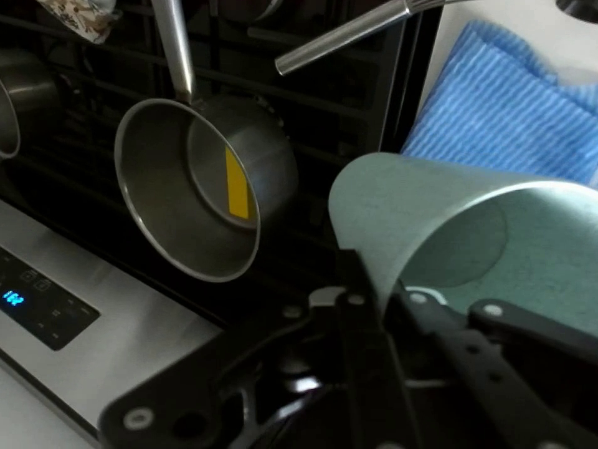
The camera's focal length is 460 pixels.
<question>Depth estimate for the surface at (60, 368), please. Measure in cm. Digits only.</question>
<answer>52.7</answer>
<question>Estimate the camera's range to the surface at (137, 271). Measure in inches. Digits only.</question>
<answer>25.6</answer>
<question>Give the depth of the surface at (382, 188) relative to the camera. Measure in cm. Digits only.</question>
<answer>18.1</answer>
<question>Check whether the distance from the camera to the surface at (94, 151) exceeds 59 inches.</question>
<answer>no</answer>
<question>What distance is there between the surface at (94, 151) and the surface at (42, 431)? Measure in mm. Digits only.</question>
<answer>410</answer>
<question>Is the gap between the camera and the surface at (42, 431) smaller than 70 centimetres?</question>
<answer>yes</answer>
